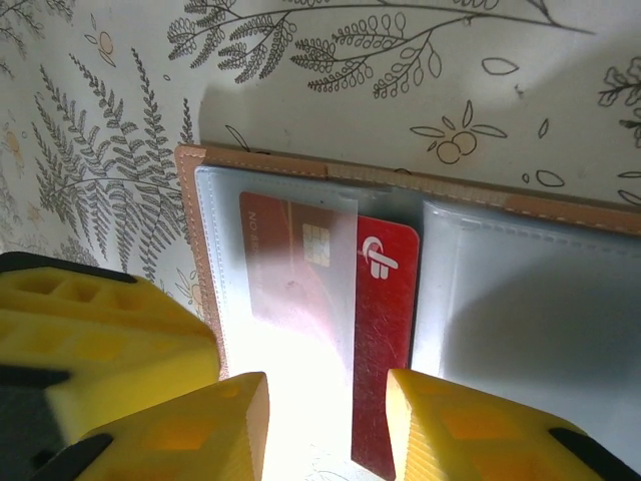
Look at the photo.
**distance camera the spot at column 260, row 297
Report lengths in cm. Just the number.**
12.7

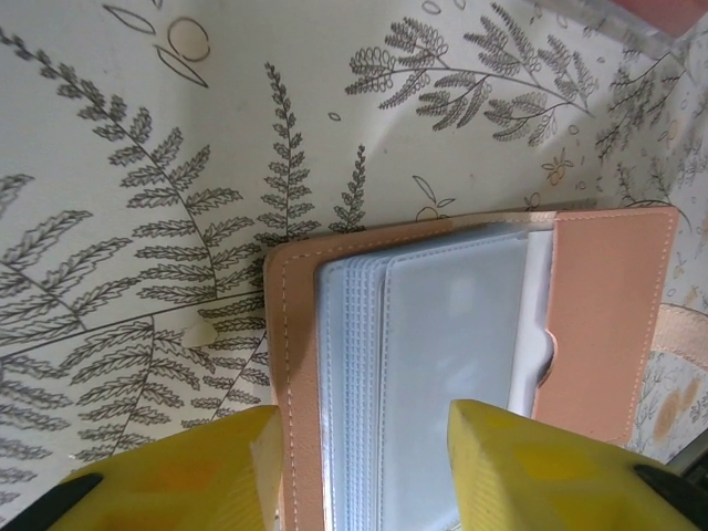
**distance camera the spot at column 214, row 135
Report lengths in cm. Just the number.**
8.5

